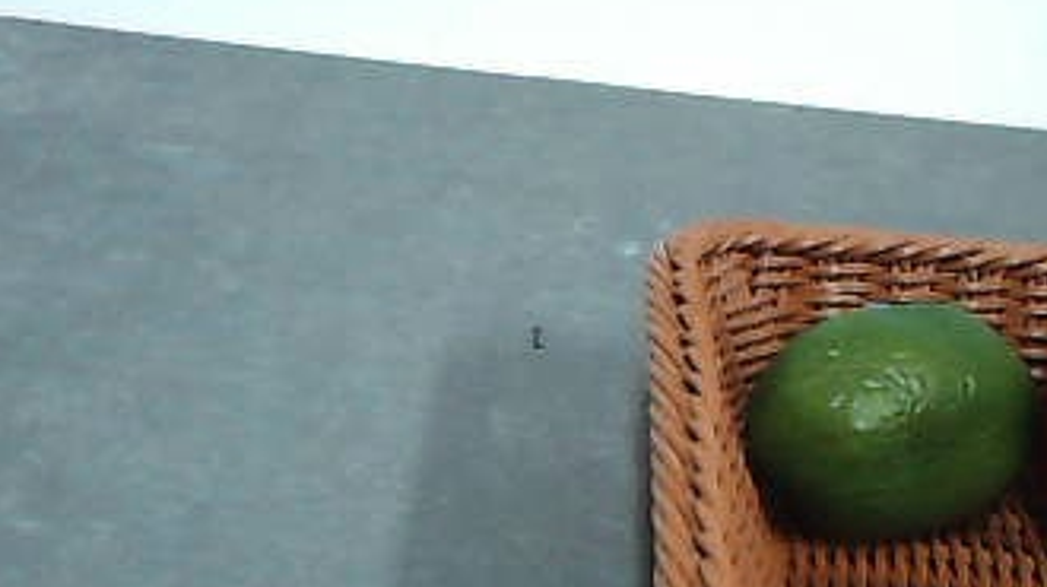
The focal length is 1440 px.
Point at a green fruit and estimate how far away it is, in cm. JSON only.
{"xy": [893, 414], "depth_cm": 33.9}
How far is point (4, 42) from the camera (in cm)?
67.0
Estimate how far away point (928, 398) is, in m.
0.343
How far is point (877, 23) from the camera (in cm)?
71.1
